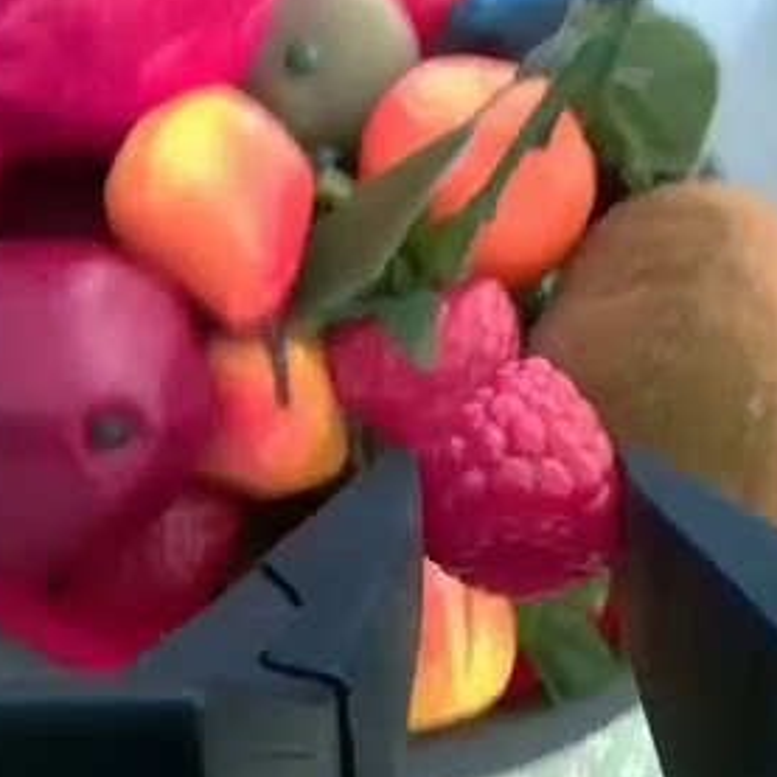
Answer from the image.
**Which direction, right or left, gets the fruit @ column 211, row 178 over to the red berry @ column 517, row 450? Format: JSON**
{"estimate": "right"}

**Down or up in the picture: which way must the strawberry @ column 391, row 391 go to end up at the fruit @ column 211, row 178? Format: JSON**
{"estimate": "up"}

**The strawberry @ column 391, row 391 stays where it is. Does the fruit @ column 211, row 178 need to be moved left or right to reach it? Format: JSON**
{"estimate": "right"}

**Would you say the fruit @ column 211, row 178 is wider than 0.062 m? Format: JSON**
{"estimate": false}

**With the fruit @ column 211, row 178 as the reference, is the red berry down or up on screen? Format: JSON**
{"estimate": "down"}

